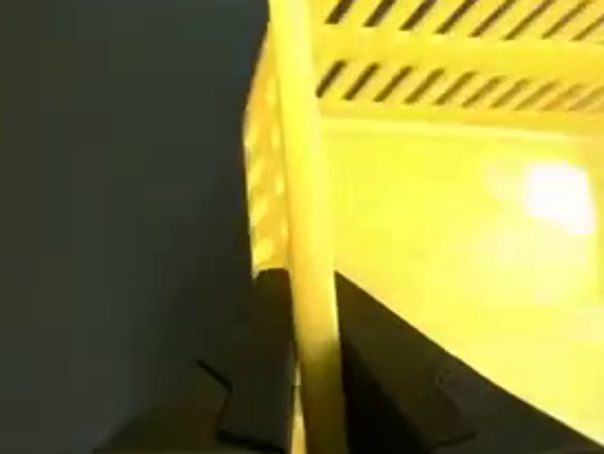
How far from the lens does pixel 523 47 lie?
14.9cm

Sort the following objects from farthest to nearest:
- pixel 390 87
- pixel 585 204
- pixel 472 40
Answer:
1. pixel 585 204
2. pixel 390 87
3. pixel 472 40

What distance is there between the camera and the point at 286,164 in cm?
9.3

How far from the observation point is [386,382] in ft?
0.24

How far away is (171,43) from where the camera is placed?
17.6 centimetres

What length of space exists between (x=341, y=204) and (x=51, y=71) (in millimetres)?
77

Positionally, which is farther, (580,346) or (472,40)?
(580,346)

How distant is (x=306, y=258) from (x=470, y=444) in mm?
33

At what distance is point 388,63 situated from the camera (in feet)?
0.49

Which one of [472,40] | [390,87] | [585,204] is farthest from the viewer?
[585,204]

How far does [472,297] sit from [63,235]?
97mm

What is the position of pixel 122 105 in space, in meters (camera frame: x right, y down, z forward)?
(-0.043, -0.029, 0.171)

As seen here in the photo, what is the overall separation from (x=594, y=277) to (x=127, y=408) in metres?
0.12

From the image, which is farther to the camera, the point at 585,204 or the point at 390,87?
the point at 585,204

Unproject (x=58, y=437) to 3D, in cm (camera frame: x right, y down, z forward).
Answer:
(-5.3, 4.5, 15.5)

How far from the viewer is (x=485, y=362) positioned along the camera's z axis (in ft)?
0.57

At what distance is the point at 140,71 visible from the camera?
17.3 centimetres

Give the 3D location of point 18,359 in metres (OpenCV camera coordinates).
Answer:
(-0.062, 0.029, 0.156)

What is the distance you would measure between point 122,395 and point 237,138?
6.6cm

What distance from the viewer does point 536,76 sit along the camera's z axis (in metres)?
0.16

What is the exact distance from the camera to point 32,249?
0.528ft

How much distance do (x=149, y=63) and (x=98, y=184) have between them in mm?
33

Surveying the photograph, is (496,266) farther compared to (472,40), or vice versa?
(496,266)
